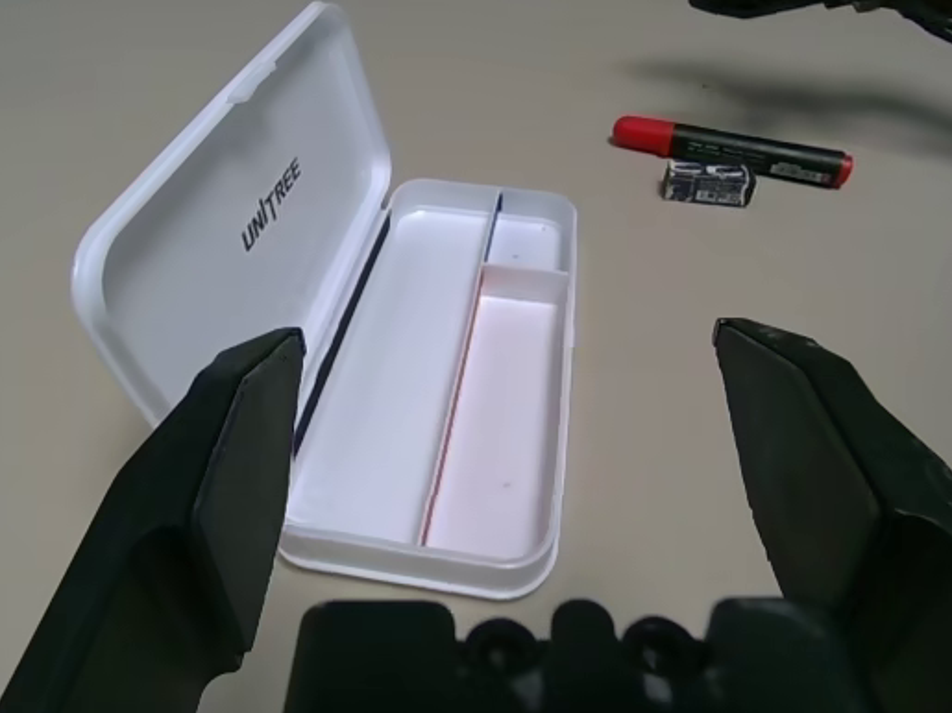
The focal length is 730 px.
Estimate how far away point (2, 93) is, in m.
0.408
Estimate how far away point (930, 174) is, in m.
0.404
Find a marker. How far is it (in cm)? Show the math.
Location: (823, 169)
Edge pixels: (615, 131), (851, 173)
Apparent span = √((851 − 615)² + (173 − 131)²) = 240 px
Actual span ≈ 12.4 cm
Depth = focal length × actual span ÷ apparent span = 730 × 12.4 ÷ 240 = 37.7 cm
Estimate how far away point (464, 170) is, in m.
0.378
